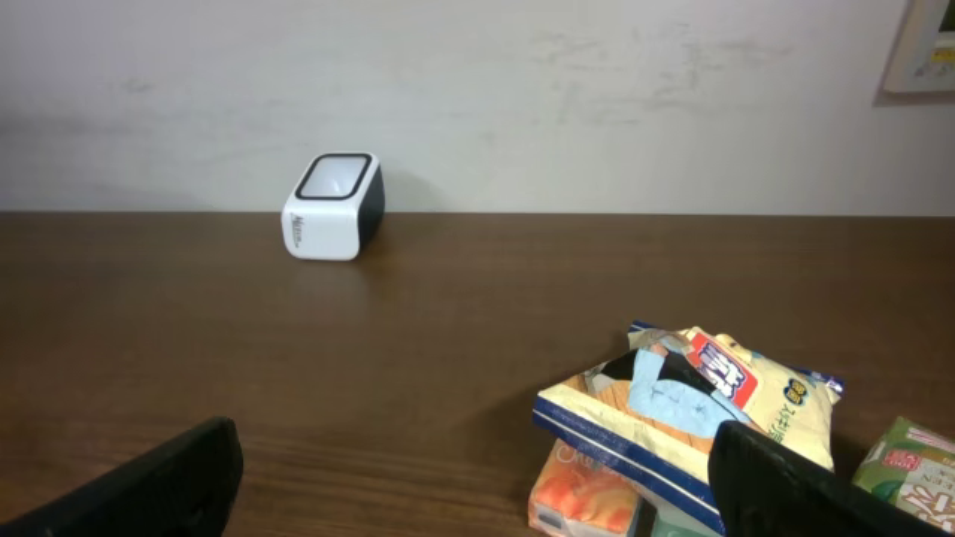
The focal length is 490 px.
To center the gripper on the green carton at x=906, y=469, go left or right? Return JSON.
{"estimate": "right"}
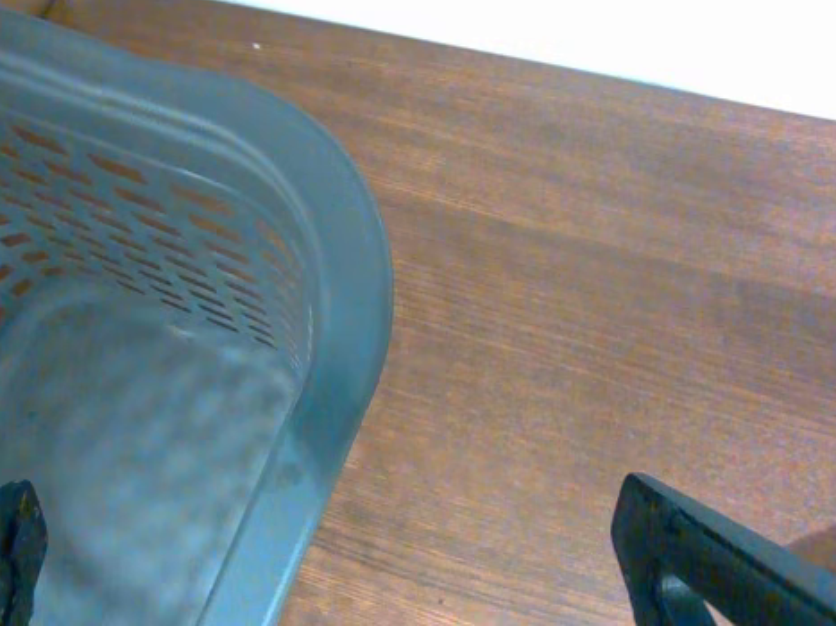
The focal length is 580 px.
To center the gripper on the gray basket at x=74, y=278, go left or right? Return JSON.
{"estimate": "left"}
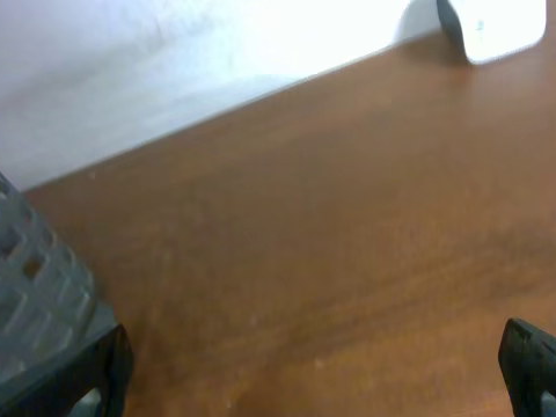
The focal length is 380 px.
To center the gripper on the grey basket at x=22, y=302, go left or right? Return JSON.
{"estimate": "left"}
